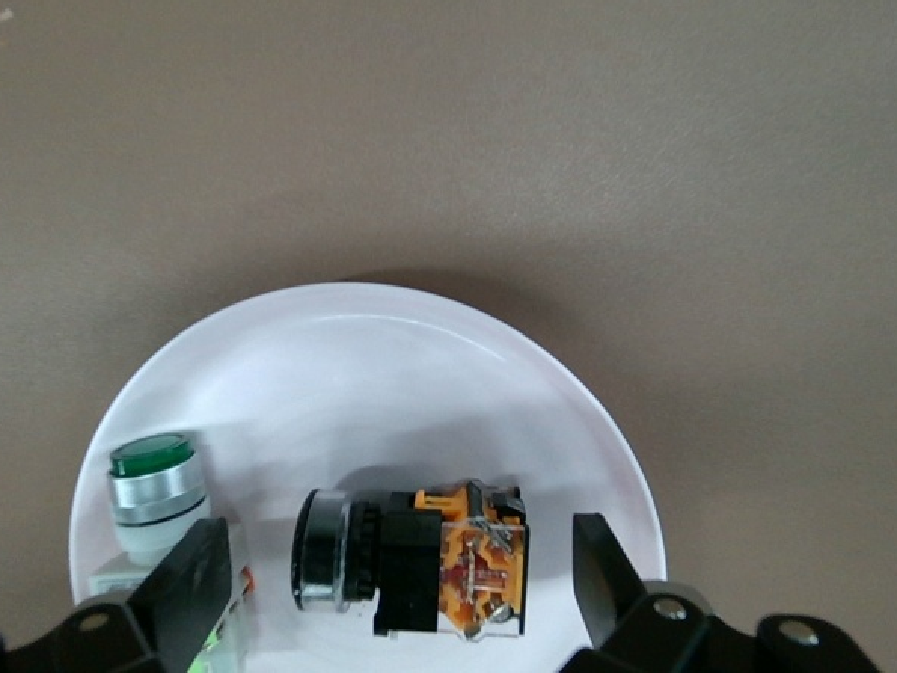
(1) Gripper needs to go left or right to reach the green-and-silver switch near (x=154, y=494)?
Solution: left
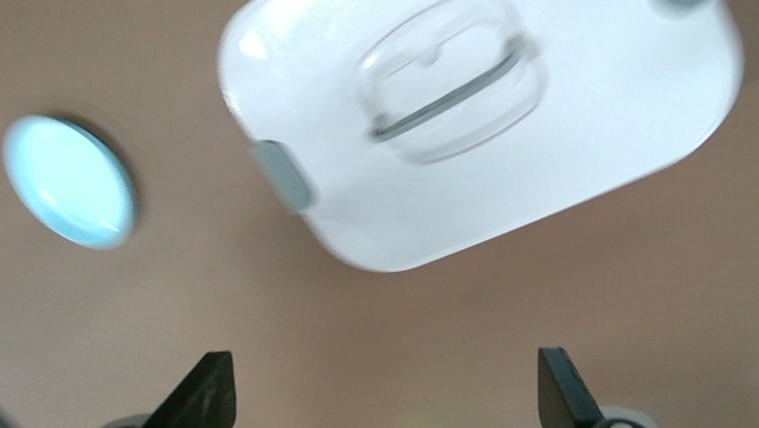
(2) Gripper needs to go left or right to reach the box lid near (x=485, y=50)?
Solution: right
